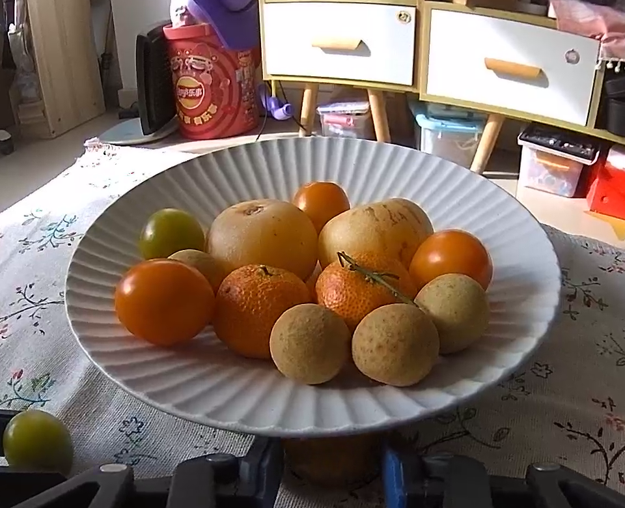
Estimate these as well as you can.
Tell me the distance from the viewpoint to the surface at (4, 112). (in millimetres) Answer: 1554 millimetres.
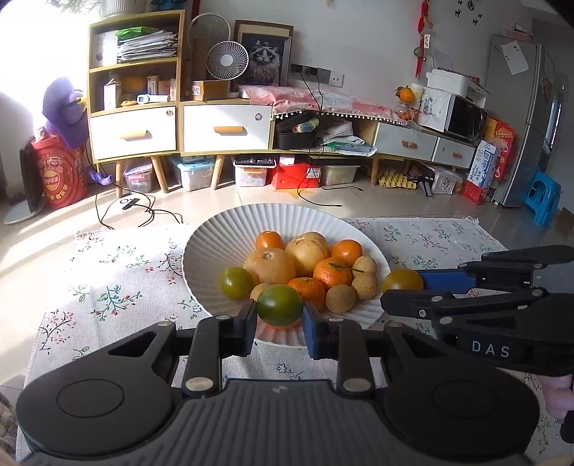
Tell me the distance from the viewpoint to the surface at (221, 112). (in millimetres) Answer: 911 millimetres.
